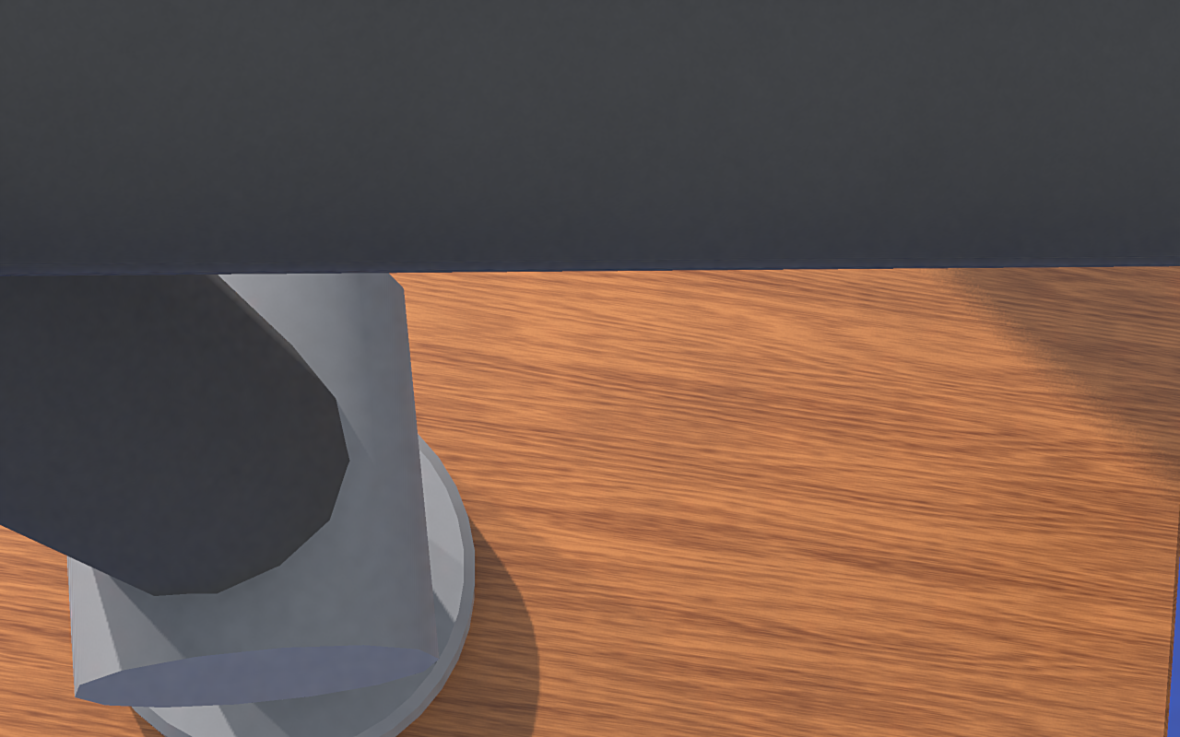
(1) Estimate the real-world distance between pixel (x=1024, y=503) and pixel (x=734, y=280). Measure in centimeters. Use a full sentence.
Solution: Taking depth into account, pixel (x=1024, y=503) and pixel (x=734, y=280) are 14.1 centimeters apart.
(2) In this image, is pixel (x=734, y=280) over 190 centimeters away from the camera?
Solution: no
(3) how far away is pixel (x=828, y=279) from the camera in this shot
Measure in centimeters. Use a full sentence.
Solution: The distance from the camera to pixel (x=828, y=279) is 92.1 centimeters.
